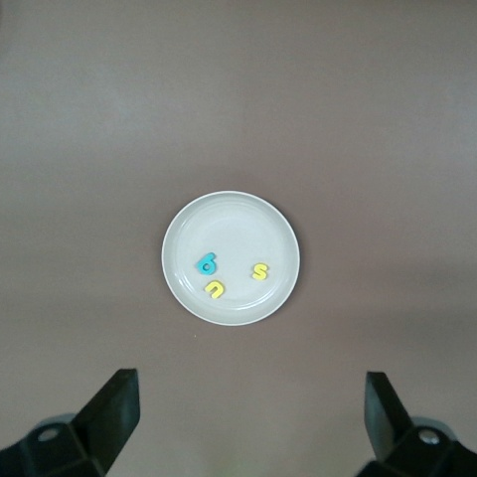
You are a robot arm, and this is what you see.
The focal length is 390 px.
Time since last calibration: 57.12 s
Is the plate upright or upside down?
Upright
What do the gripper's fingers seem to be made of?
Black plastic or metal
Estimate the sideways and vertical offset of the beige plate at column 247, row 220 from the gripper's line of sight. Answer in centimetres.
left: 3.3, up: 4.2
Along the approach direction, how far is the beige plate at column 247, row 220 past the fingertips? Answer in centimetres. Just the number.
40.6
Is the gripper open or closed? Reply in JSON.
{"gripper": "open"}
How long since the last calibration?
57.12 s
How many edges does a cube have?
12 edges
